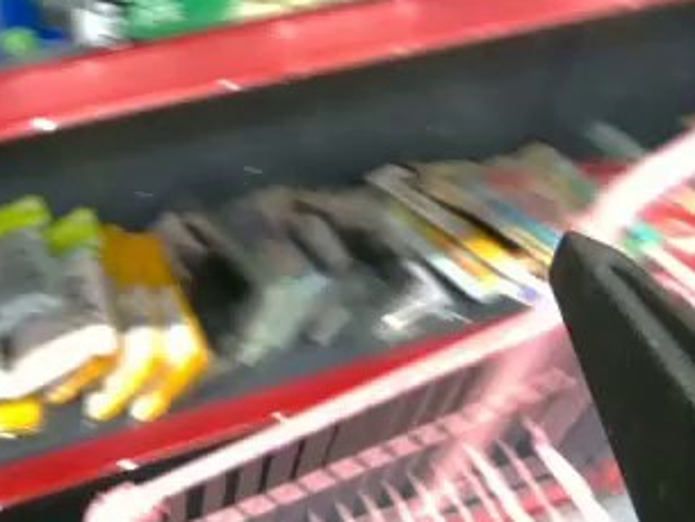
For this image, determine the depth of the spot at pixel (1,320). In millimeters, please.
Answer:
726 millimeters from the camera.
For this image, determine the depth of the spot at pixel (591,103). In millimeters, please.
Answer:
1114 millimeters from the camera.
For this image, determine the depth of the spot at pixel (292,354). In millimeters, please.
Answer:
803 millimeters from the camera.
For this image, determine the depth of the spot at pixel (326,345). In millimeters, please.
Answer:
822 millimeters from the camera.
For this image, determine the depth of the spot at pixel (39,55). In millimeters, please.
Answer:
442 millimeters from the camera.
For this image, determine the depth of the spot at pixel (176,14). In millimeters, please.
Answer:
467 millimeters from the camera.
